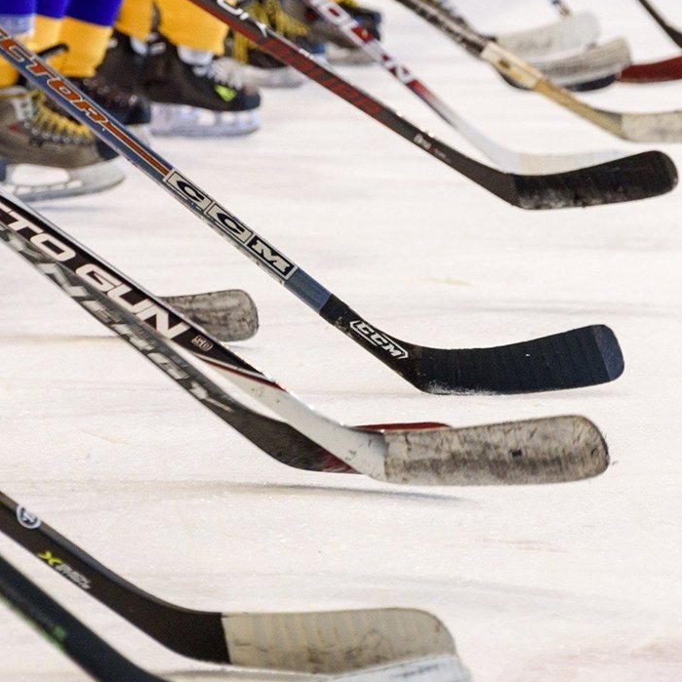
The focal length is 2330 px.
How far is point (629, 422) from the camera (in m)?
2.811
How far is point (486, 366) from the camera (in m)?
2.890
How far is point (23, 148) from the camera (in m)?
3.917
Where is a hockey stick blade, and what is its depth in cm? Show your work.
Pixel: (496, 362)
Opposite edges: (320, 314), (622, 370)
Apparent size = √((622 - 320)² + (370 - 314)²) = 307 px
True size ≈ 38.0 cm
Distance from the camera = focal length × true size / apparent size = 2330 × 38.0 / 307 = 288.4 cm
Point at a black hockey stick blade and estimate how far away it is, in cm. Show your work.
Pixel: (600, 183)
Opposite edges: (515, 194), (678, 172)
Apparent size = √((678 - 515)² + (194 - 172)²) = 164 px
True size ≈ 23.6 cm
Distance from the camera = focal length × true size / apparent size = 2330 × 23.6 / 164 = 335.3 cm
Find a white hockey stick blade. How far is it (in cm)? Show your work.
Pixel: (333, 638)
Opposite edges: (228, 641), (453, 638)
Apparent size = √((453 - 228)² + (641 - 638)²) = 225 px
True size ≈ 21.3 cm
Distance from the camera = focal length × true size / apparent size = 2330 × 21.3 / 225 = 220.6 cm
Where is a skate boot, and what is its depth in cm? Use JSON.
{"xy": [39, 143], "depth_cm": 391.4}
